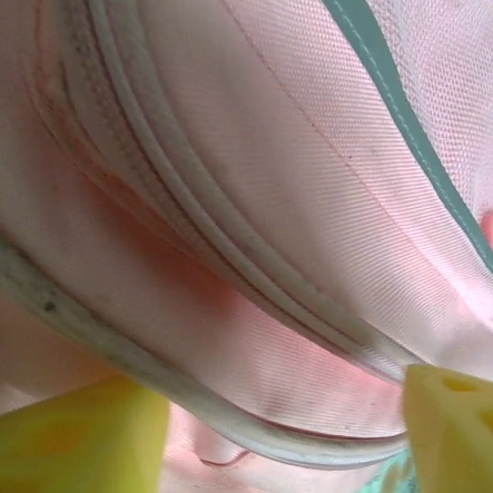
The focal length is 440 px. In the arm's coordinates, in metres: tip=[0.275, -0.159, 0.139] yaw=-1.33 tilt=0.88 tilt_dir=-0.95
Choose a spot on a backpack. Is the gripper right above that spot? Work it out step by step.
Backpack: pixel (253, 176)
Spot straight below the gripper: (258, 372)
Error right in the image ≈ -0.005 m
Error up in the image ≈ 0.046 m
Image right, in the arm's axes = (cos(yaw), sin(yaw)) = (cos(-1.33), sin(-1.33)) = (0.238, -0.971)
Image up, in the arm's axes = (-sin(yaw), cos(yaw)) = (0.971, 0.238)
Move = error right × image right + error up × image up = -0.005 × (0.238, -0.971) + 0.046 × (0.971, 0.238) = (0.043, 0.016) m
Goal = tip + move = (0.275, -0.159) + (0.043, 0.016) = (0.318, -0.143) m
Length of the move = √(0.043² + 0.016²) = 0.046 m
Lined up (within 0.02 m)? 0.046 ≥ 0.02, so no
